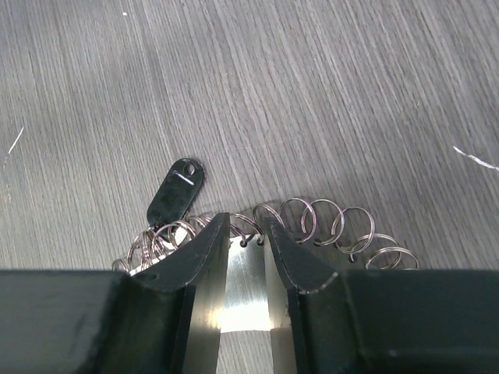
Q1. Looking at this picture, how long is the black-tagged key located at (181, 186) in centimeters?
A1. Roughly 4.5 cm at its longest.

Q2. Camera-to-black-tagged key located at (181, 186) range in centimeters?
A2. Approximately 17.6 cm.

